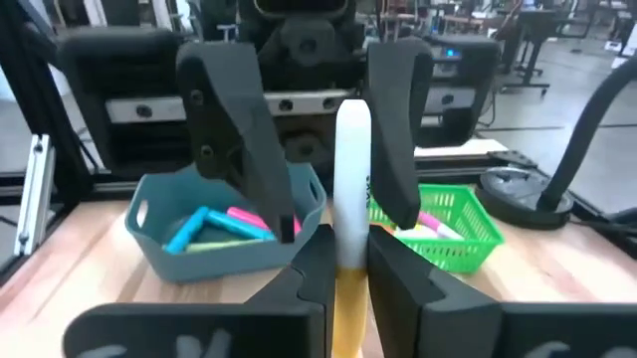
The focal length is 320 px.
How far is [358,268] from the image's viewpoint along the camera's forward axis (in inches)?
3.84

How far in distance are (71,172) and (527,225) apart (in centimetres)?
63.1

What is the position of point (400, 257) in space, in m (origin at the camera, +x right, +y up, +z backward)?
(0.020, -0.019, -0.080)

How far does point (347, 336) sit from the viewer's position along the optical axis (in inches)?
4.04

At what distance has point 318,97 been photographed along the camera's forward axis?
149 mm

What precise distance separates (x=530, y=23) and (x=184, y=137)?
4979mm

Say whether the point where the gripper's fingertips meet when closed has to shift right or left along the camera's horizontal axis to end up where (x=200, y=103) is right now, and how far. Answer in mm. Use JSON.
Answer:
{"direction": "left", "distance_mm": 56}

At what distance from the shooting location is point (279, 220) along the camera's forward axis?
3.66 inches

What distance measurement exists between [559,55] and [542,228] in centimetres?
569.0

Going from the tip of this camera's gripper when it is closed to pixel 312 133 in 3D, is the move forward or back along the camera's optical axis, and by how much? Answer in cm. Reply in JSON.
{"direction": "forward", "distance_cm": 5.8}

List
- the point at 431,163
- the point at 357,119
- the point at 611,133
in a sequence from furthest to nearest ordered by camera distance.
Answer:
the point at 611,133 > the point at 431,163 > the point at 357,119

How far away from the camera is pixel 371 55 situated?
131 mm

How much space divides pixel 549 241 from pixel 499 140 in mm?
2786

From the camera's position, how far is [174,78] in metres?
0.133

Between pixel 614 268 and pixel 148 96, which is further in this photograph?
pixel 614 268

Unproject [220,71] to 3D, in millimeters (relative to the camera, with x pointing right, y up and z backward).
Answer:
(-36, 39, -115)

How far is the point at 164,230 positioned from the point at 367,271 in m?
0.370

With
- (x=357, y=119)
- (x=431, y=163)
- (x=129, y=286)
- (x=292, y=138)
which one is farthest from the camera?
(x=431, y=163)

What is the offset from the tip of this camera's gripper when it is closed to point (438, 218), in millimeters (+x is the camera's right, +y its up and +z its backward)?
(150, -33, -326)

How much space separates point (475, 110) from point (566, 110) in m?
4.357

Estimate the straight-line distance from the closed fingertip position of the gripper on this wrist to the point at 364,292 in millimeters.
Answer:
19

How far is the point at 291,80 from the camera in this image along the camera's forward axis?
15.2 cm

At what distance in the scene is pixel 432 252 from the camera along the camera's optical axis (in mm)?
343

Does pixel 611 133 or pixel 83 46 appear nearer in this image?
pixel 83 46

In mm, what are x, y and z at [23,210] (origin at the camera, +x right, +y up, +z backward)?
(-361, -36, -388)

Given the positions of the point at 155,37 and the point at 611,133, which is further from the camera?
the point at 611,133

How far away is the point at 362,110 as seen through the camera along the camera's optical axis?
9.8cm
